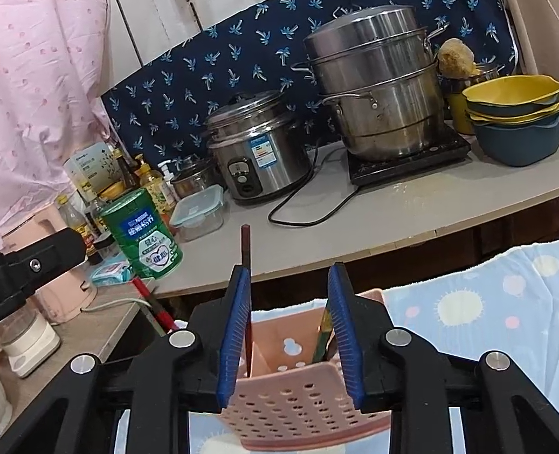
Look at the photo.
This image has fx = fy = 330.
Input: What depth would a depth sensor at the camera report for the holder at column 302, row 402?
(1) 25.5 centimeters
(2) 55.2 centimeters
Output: 1
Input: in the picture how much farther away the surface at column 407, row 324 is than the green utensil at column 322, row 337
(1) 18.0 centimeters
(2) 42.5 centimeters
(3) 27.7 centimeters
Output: 1
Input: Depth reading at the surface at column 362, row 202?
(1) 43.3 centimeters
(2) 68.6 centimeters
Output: 2
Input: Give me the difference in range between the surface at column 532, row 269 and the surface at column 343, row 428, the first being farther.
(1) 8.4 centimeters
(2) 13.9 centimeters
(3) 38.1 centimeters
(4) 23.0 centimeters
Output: 1
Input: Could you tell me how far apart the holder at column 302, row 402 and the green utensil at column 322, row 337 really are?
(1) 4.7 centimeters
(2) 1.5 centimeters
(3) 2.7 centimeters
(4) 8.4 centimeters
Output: 4
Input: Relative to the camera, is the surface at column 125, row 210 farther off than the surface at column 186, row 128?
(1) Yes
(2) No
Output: 2
